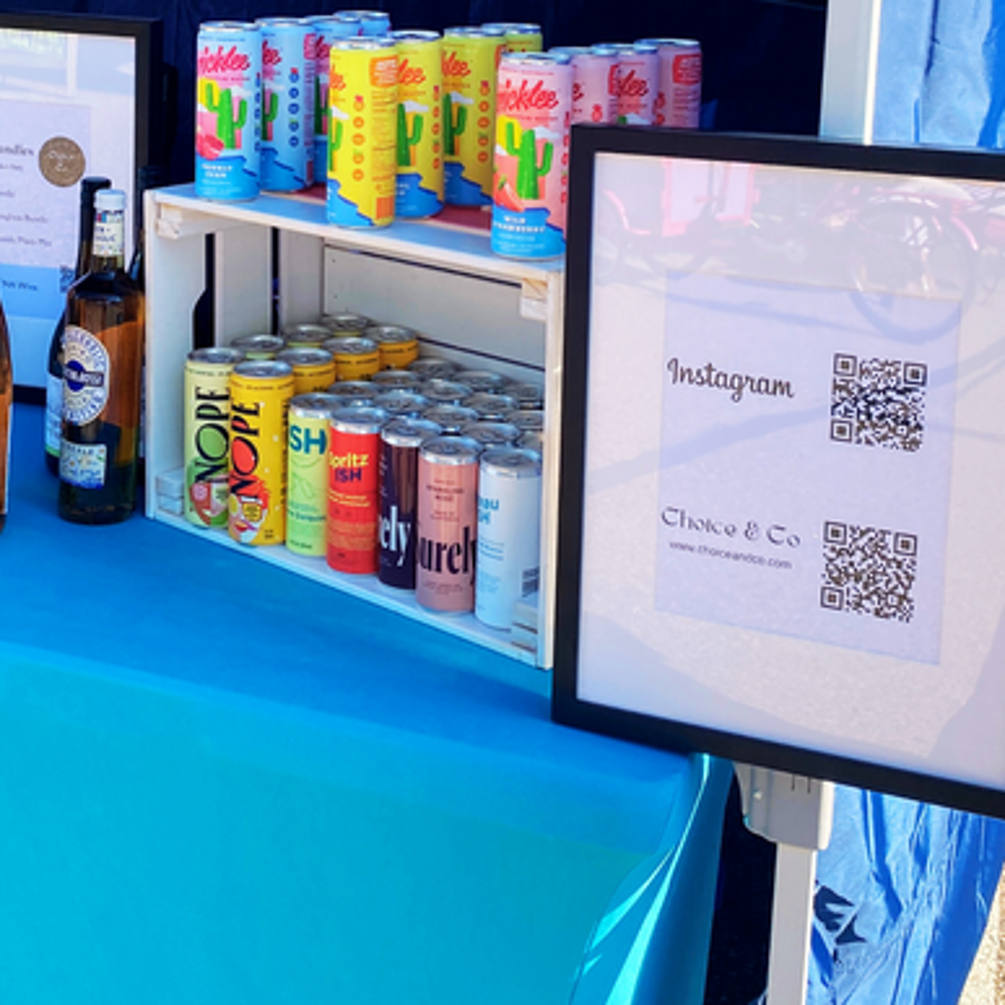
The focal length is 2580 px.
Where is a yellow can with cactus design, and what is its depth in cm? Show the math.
Pixel: (362, 133)
Edges: (362, 227), (364, 40)
Apparent size = sqrt((364 - 362)**2 + (227 - 40)**2) = 187 px
Actual size ~ 15.0 cm
Depth = focal length * actual size / apparent size = 2580 * 15.0 / 187 = 207.0 cm
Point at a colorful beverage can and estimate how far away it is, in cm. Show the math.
Pixel: (531, 157)
Edges: (528, 255), (533, 58)
Apparent size = sqrt((533 - 528)**2 + (255 - 58)**2) = 197 px
Actual size ~ 15.1 cm
Depth = focal length * actual size / apparent size = 2580 * 15.1 / 197 = 197.8 cm
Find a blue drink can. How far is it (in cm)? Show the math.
Pixel: (229, 110)
Edges: (227, 201), (232, 22)
Apparent size = sqrt((232 - 227)**2 + (201 - 22)**2) = 179 px
Actual size ~ 15.1 cm
Depth = focal length * actual size / apparent size = 2580 * 15.1 / 179 = 217.6 cm
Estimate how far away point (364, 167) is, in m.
2.067
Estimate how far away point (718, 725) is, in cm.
185.1
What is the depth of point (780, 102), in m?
3.701
